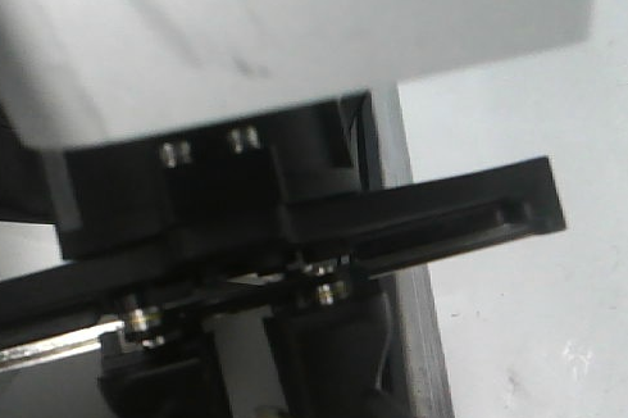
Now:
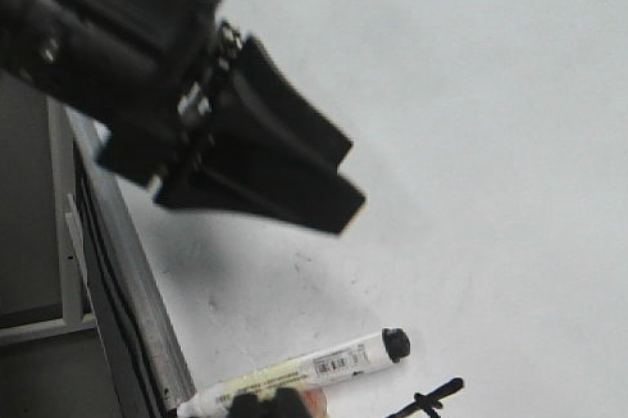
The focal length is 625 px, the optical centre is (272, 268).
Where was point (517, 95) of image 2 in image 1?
out of view
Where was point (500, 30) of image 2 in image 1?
out of view
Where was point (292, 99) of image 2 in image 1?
moved
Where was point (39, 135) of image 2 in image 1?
hidden
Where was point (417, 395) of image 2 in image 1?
out of view
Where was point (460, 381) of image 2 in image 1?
out of view
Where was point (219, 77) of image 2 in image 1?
moved
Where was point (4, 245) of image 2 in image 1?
hidden
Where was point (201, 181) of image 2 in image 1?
moved
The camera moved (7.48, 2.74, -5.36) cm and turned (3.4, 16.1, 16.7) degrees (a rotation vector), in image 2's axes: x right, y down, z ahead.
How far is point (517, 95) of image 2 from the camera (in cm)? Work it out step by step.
Same point in image 1: out of view, so can't triangulate
Estimated depth ≈ 30.5 cm
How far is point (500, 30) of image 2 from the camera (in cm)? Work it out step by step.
Same point in image 1: out of view, so can't triangulate
Estimated depth ≈ 32.4 cm
